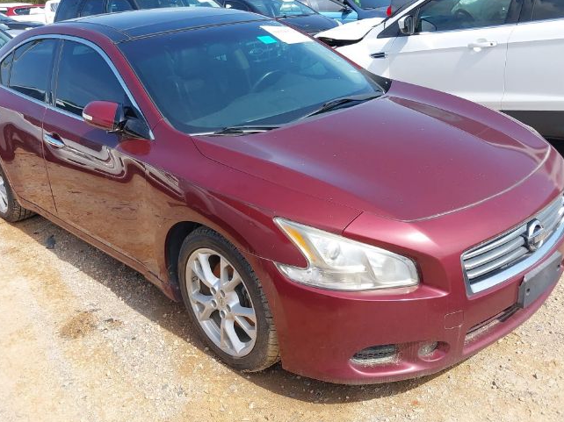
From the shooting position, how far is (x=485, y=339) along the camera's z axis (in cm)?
266

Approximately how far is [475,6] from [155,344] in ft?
14.0

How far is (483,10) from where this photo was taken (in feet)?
18.3

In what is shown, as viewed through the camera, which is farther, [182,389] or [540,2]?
[540,2]

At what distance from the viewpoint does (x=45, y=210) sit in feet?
14.8

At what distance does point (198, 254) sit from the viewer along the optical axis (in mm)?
3022

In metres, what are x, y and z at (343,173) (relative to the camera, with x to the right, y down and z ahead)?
(0.28, -0.17, 2.74)

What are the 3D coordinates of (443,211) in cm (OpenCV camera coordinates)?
(66, 0, 252)

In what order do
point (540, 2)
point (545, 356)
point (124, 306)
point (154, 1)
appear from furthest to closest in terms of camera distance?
1. point (154, 1)
2. point (540, 2)
3. point (124, 306)
4. point (545, 356)

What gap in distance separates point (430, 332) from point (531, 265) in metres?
0.58

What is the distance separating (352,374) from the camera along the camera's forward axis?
8.49 feet

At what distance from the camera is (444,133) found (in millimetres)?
3182

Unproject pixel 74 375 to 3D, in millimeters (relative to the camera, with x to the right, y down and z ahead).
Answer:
(-1108, 881, 3217)

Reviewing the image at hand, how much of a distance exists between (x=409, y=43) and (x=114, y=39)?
10.9 feet

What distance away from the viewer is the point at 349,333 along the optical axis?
2.49m

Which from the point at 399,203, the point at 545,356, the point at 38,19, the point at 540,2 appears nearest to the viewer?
the point at 399,203

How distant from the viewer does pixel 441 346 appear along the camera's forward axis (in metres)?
2.57

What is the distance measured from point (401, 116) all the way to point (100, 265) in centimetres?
244

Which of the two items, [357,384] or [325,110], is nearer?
[357,384]

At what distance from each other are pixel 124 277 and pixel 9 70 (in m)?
1.96

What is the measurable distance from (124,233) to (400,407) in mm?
1838

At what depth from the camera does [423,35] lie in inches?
233

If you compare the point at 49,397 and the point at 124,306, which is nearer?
the point at 49,397
